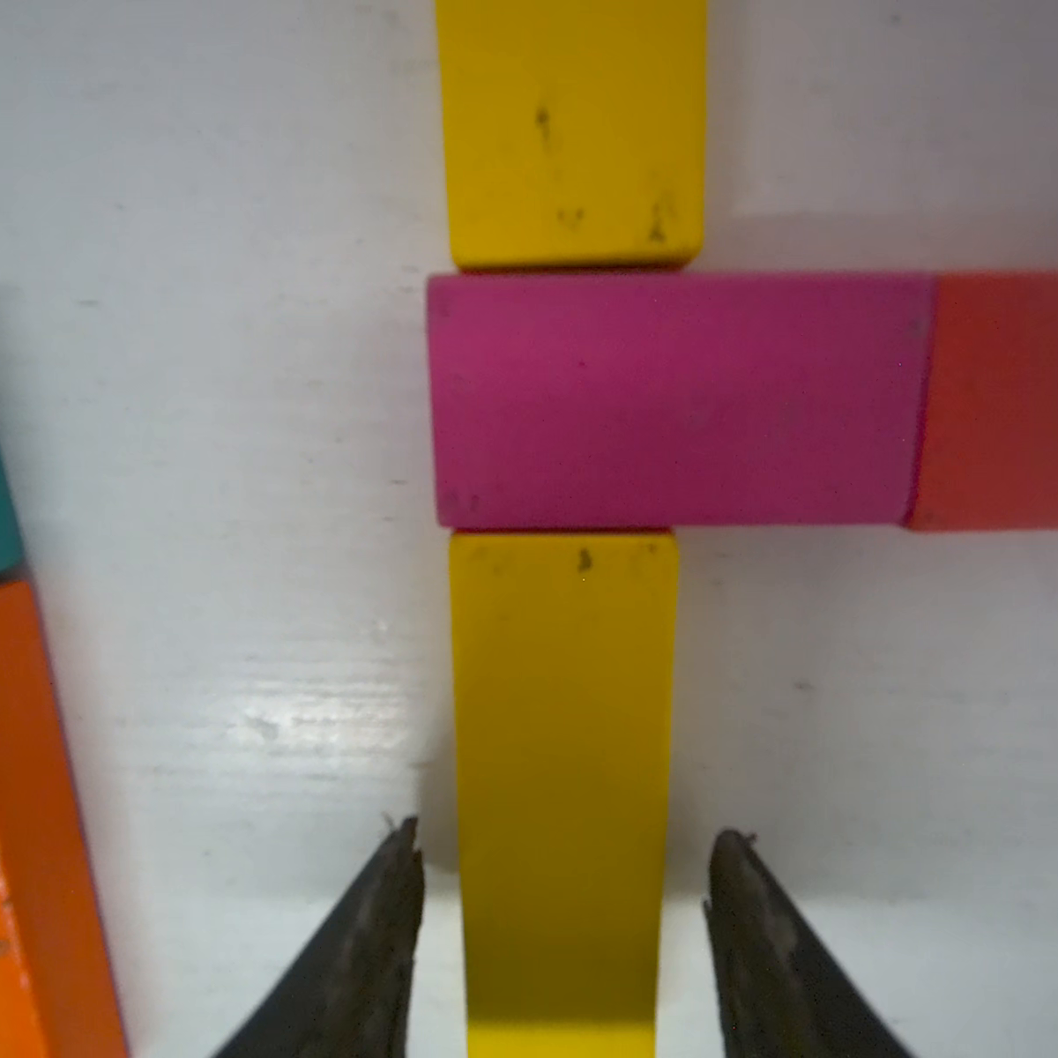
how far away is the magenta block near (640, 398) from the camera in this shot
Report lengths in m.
0.074 metres

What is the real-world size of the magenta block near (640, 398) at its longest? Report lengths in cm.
6.1 centimetres

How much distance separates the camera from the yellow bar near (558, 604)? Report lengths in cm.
8.0 centimetres

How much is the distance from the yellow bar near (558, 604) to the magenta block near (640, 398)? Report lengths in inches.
1.1 inches

